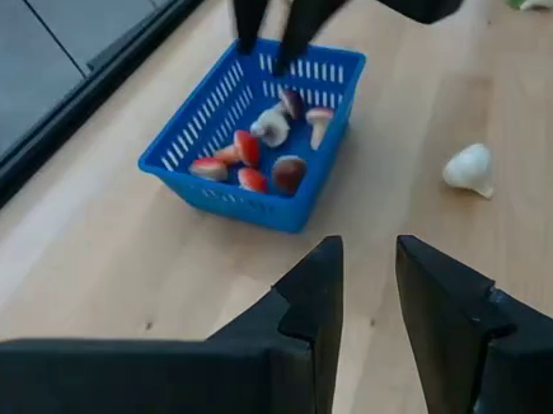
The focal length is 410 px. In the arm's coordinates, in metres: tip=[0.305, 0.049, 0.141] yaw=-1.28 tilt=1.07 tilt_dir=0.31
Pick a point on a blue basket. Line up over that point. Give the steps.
Blue basket: pixel (254, 149)
Where the gripper would land: (361, 405)
Gap right in the image: about -0.072 m
Gap up in the image: about 0.170 m
Image right, in the arm's axes = (cos(yaw), sin(yaw)) = (cos(-1.28), sin(-1.28)) = (0.287, -0.958)
Image up, in the arm's axes = (-sin(yaw), cos(yaw)) = (0.958, 0.287)
Move = gap right * image right + gap up * image up = -0.072 * (0.287, -0.958) + 0.170 * (0.958, 0.287) = (0.142, 0.118) m
New position = tip + move = (0.305, 0.049) + (0.142, 0.118) = (0.447, 0.167) m
Distance to move = sqrt(0.142^2 + 0.118^2) = 0.185 m
Lined up to begin with (within 0.02 m)? 0.185 >= 0.02, so no
